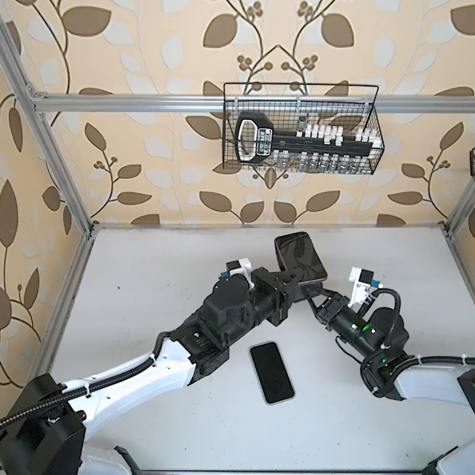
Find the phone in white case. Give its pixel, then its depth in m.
(273, 375), 0.901 m
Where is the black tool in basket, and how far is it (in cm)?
(256, 140), 85.3 cm
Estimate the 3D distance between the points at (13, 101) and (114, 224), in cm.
45.2
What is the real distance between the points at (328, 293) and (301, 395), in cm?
26.5
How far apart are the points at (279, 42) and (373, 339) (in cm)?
66.4
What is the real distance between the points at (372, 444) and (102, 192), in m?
0.993
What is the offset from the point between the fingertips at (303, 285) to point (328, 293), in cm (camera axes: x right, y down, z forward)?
4.7, 1.5, -3.9
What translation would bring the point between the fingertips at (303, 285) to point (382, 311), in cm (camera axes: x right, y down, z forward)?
12.0, 3.9, -14.3
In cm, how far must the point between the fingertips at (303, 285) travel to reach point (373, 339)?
20.0
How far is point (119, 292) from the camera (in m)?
1.081
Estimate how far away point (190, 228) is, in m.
1.227
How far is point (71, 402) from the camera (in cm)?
44.3
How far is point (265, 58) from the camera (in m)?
0.868
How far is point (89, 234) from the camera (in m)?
1.247
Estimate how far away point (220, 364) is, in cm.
61.6
